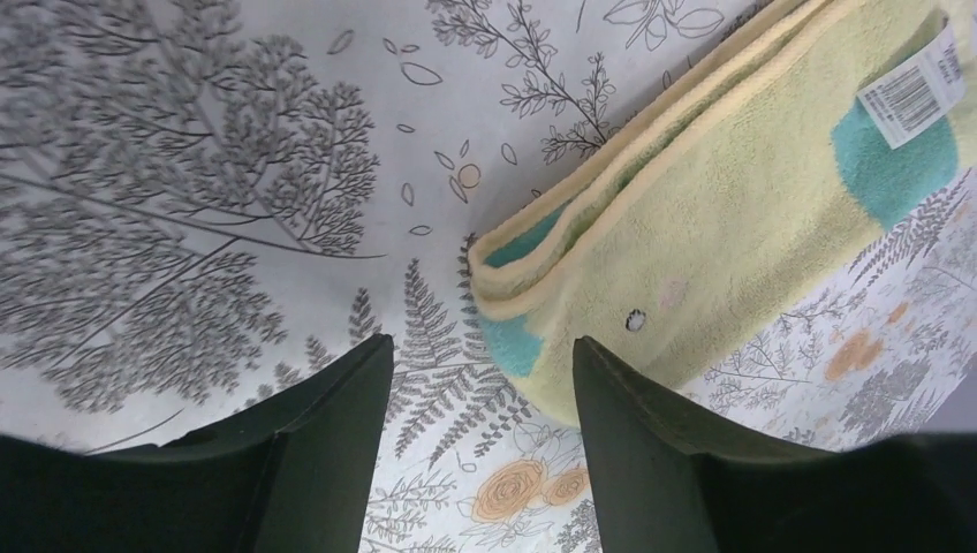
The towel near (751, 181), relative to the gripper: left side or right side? right
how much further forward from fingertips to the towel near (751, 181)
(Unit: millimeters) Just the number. 69
